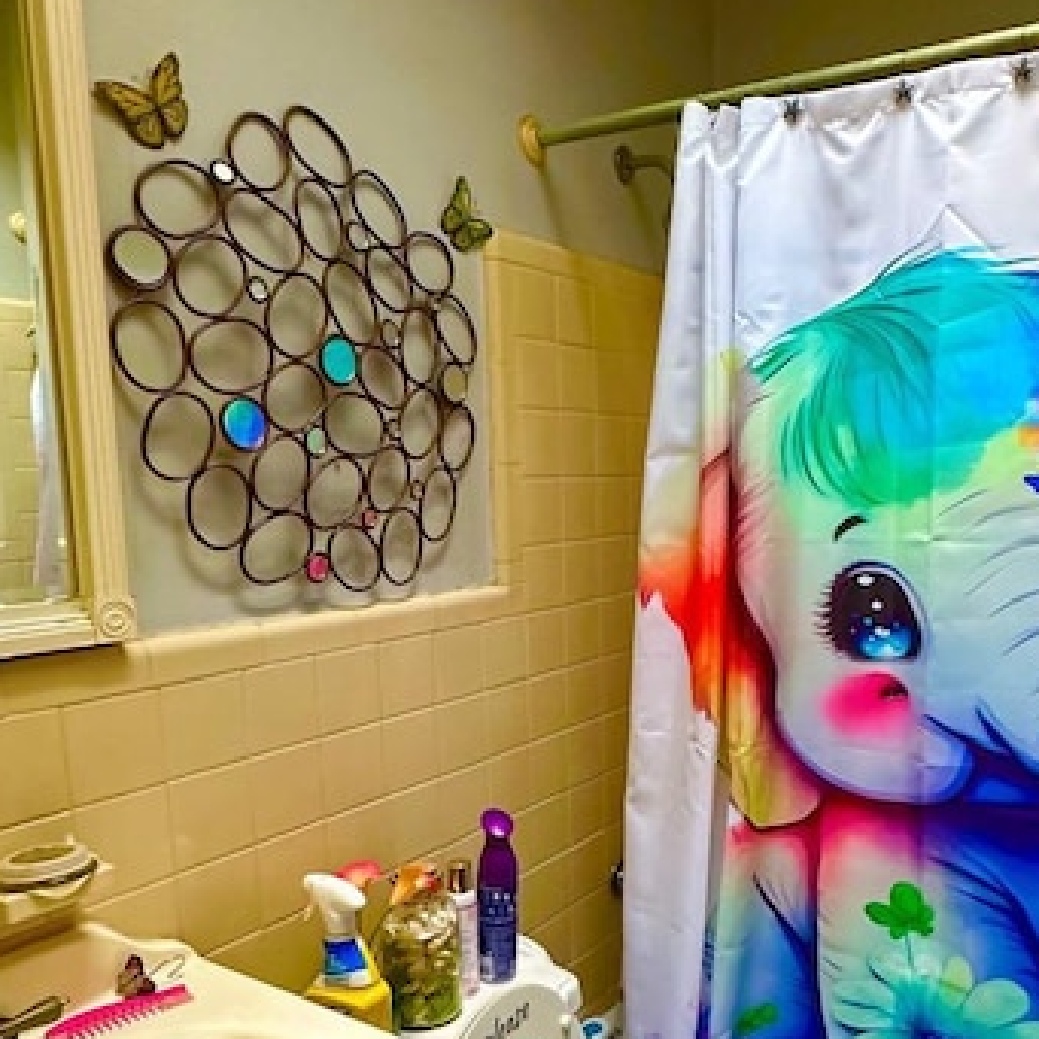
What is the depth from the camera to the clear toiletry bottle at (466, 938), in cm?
137.4
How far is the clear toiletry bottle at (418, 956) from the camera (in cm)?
120.8
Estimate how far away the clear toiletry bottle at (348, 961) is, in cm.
115.3
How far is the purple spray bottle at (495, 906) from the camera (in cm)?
133.4
